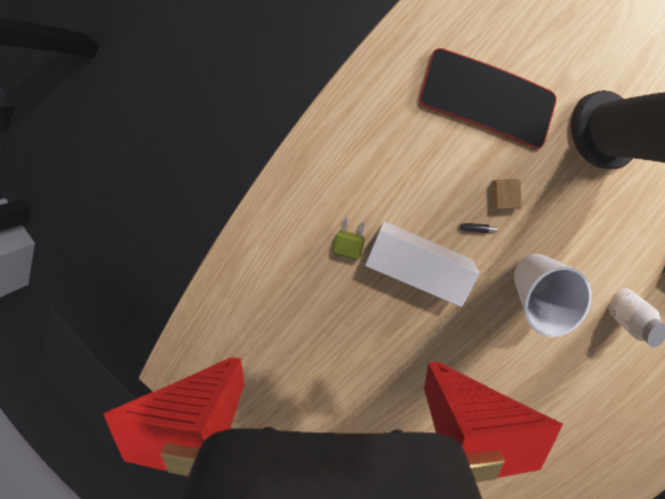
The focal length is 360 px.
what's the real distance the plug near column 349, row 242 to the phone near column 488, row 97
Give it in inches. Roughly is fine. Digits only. 9
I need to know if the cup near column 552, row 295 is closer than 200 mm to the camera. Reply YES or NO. NO
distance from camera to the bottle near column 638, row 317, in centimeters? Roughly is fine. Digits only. 29
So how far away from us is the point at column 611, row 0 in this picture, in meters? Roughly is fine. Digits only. 0.26
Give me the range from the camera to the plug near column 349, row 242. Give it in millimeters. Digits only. 390
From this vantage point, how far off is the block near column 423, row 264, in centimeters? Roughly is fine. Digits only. 35
